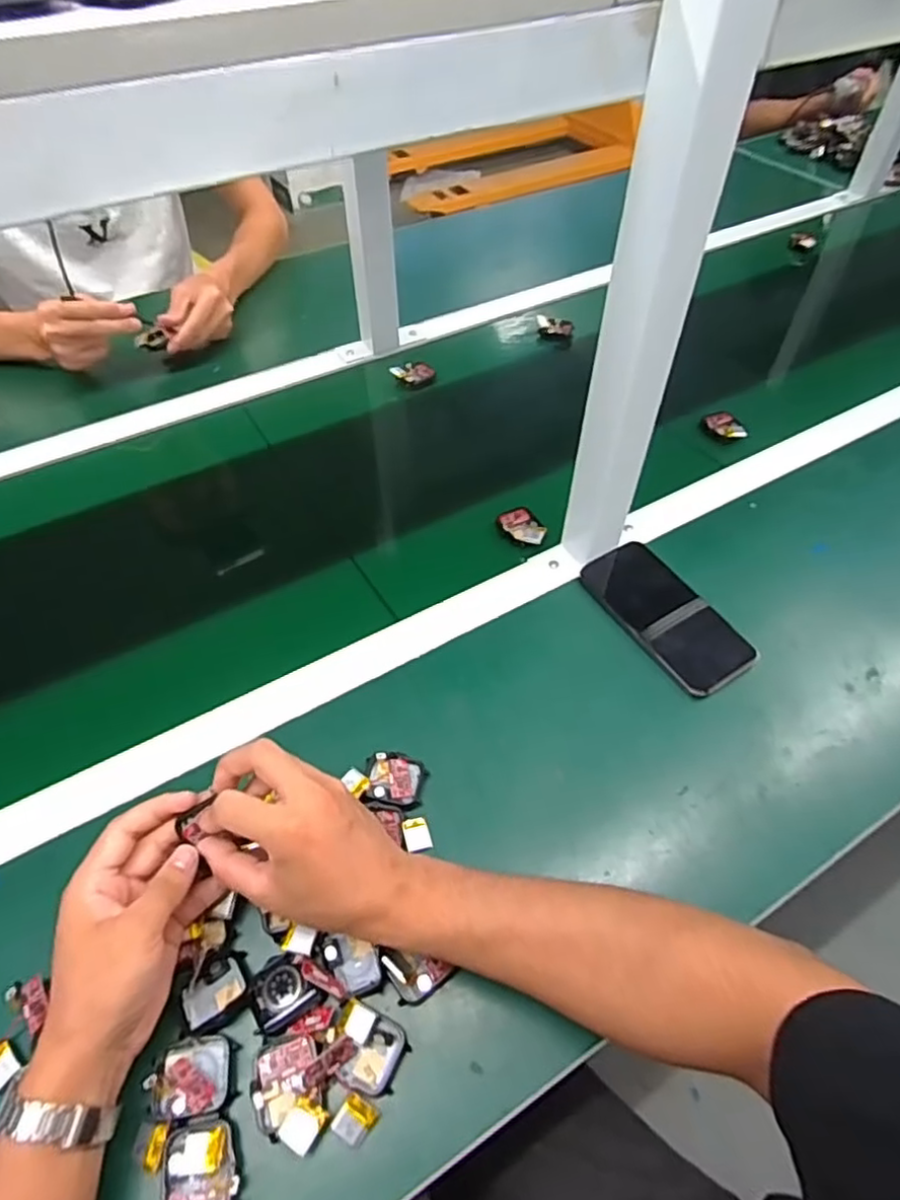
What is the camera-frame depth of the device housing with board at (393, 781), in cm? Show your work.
Opposite edges: (366, 775), (428, 775)
Actual size across the line of sight: about 4.6 cm
Size in pixels = 428 - 366 = 62 px
Focal length: about 650 px
Distance from the camera = focal length * actual size / size in pixels = 650 * 4.6 / 62 = 48.2 cm
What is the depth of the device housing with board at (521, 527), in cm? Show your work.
Opposite edges: (505, 512), (539, 546)
Actual size across the line of sight: about 4.9 cm
Size in pixels = sqrt((539 - 505)^2 + (546 - 512)^2) = 48 px
Distance from the camera = focal length * actual size / size in pixels = 650 * 4.9 / 48 = 66.4 cm
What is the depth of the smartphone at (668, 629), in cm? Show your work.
Opposite edges: (604, 554), (731, 681)
Actual size across the line of sight: about 16.1 cm
Size in pixels = sqrt((731 - 604)^2 + (681 - 554)^2) = 180 px
Distance from the camera = focal length * actual size / size in pixels = 650 * 16.1 / 180 = 58.1 cm
